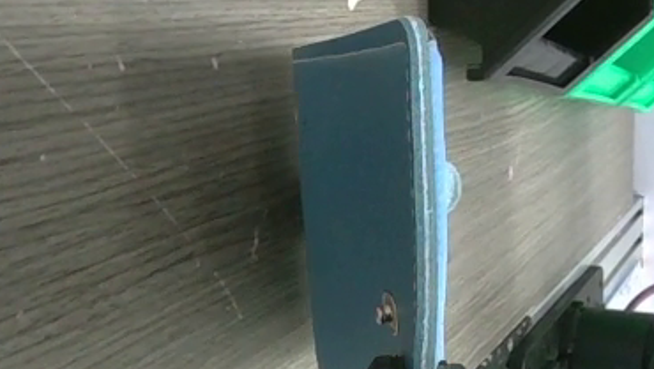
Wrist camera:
(1) Report the depth value at the spot at (359, 62). (in inches)
Solution: Maybe 5.4 inches.
(2) Estimate depth: the spot at (80, 309). (in inches)
Solution: The depth is 7.5 inches.
(3) If you measured from the camera, would the spot at (642, 180) or the spot at (253, 122) be closer?
Solution: The spot at (253, 122), I think.
(4) Estimate the camera's range to the spot at (262, 346). (in inches)
Solution: Looks like 9.9 inches.
(5) Work out how far the spot at (359, 348) is from the camera's viewpoint. (in inches)
Solution: Around 6.0 inches.
(6) What depth would a depth sensor at the camera report for the spot at (391, 177), in inches?
Solution: 5.0 inches.
(7) Estimate the distance that separates the spot at (391, 177) and the spot at (359, 62). (in inches)
Solution: It comes to 0.9 inches.
